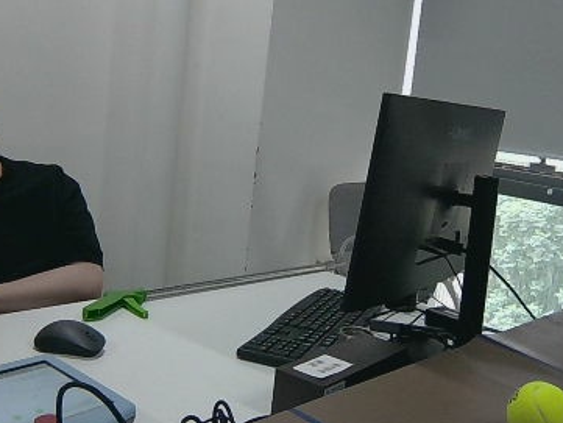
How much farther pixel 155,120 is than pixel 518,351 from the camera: 1.56 metres.
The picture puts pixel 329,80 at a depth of 2.60 metres.
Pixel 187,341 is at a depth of 1.23 metres.
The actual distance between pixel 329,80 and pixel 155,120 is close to 0.64 metres.
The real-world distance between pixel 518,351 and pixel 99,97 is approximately 2.06 metres.
